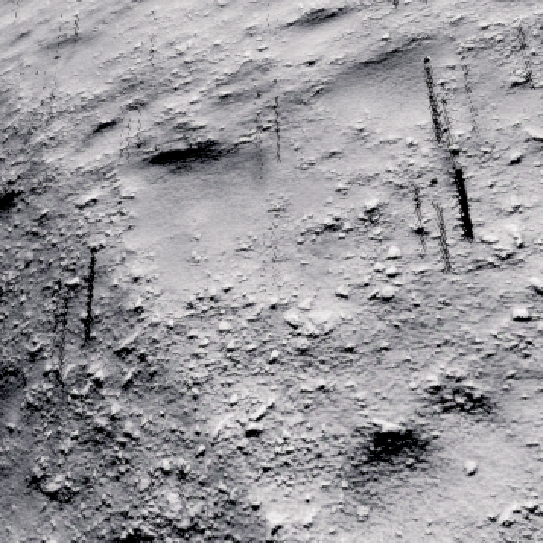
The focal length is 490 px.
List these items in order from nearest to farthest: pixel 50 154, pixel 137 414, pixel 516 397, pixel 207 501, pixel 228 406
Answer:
pixel 516 397
pixel 207 501
pixel 228 406
pixel 137 414
pixel 50 154

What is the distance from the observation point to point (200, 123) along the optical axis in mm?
4338

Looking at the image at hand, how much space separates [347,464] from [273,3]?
4.82m

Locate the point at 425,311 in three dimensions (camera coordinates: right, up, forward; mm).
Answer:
(824, -220, 2672)

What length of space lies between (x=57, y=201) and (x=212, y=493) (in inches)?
123

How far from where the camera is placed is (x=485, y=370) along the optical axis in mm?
2402

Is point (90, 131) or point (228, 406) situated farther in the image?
point (90, 131)

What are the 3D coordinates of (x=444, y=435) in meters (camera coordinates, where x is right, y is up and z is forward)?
(0.80, -0.77, 2.27)

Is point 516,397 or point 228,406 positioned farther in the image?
point 228,406

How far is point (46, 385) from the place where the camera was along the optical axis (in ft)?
11.1

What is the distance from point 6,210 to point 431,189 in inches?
159

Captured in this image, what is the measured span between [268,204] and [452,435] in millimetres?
1935

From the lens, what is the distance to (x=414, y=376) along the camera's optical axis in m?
2.48

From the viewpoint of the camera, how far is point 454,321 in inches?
102

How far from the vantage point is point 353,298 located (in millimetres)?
2840

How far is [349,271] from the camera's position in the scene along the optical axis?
2.96m

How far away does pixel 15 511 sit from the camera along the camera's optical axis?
3.04 metres

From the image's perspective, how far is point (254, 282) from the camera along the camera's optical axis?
3109 millimetres

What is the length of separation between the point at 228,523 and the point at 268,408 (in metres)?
0.60

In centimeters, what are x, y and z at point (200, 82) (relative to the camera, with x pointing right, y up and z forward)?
(-71, 183, 479)

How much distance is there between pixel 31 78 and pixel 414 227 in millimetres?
5730

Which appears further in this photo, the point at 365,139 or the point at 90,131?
the point at 90,131

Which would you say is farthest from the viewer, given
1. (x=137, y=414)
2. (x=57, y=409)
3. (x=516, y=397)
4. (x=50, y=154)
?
(x=50, y=154)
